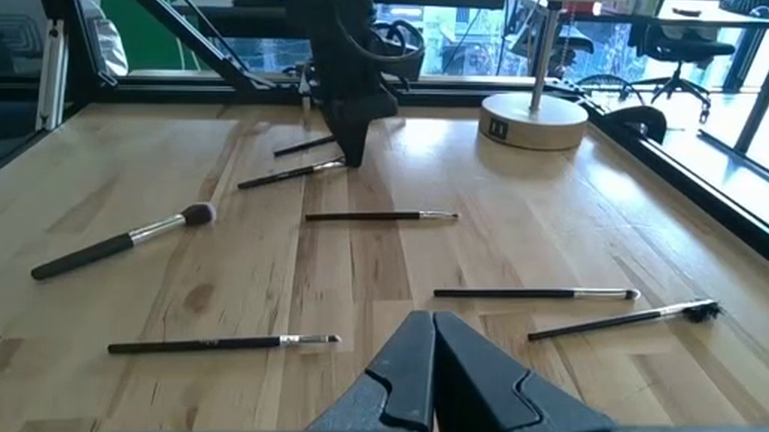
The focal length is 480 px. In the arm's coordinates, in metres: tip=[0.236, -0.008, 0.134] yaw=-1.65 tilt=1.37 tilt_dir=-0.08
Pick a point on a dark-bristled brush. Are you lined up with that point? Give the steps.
Dark-bristled brush: at (198, 215)
Going straight down, the gripper lands: below the image
Gap right in the image ≈ -0.176 m
Gap up in the image ≈ 0.288 m
Image right, in the arm's axes = (cos(yaw), sin(yaw)) = (cos(-1.65), sin(-1.65)) = (-0.079, -0.997)
Image up, in the arm's axes = (-sin(yaw), cos(yaw)) = (0.997, -0.079)
Move = gap right × image right + gap up × image up = -0.176 × (-0.079, -0.997) + 0.288 × (0.997, -0.079) = (0.301, 0.153) m
Goal = tip + move = (0.236, -0.008) + (0.301, 0.153) = (0.537, 0.145) m
Length of the move = √(0.301² + 0.153²) = 0.338 m
Lined up (within 0.02 m)? 0.338 ≥ 0.02, so no
